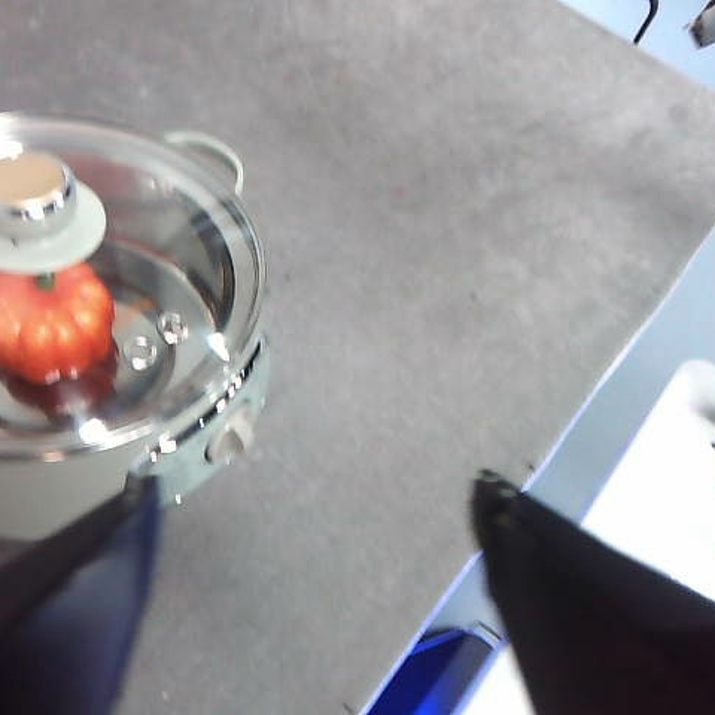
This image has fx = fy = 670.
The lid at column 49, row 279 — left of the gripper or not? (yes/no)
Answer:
yes
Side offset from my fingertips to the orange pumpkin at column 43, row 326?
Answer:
The arm's lateral step to align the jaws with the orange pumpkin at column 43, row 326 is 6.0 inches to the left.
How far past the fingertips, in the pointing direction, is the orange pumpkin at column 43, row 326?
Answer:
Looking down the gripper's axis, the fingertips are behind the orange pumpkin at column 43, row 326 by 9.7 inches.
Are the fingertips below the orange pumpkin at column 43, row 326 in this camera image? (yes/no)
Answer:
Yes.
